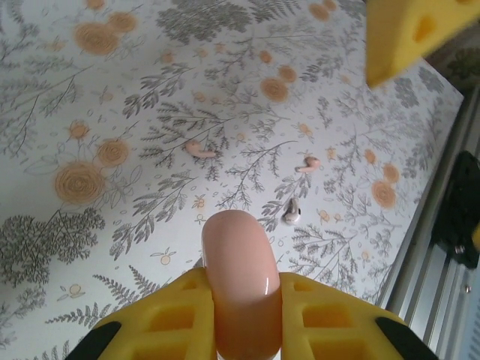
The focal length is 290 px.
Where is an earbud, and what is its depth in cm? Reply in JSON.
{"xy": [192, 146], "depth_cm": 30.6}
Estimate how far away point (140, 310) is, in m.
0.070
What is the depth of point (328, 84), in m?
0.435
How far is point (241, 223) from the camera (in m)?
0.088
